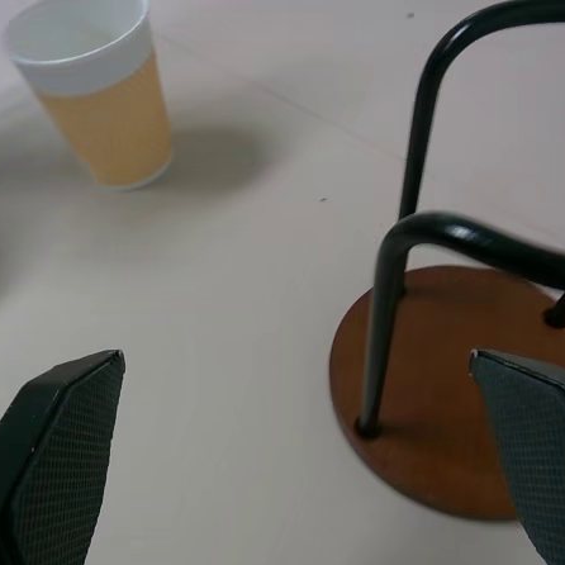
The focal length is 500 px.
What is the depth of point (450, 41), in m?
0.133
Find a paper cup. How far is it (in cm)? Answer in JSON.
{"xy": [109, 81], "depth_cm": 23.5}
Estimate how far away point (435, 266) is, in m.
0.226
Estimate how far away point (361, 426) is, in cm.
18.2
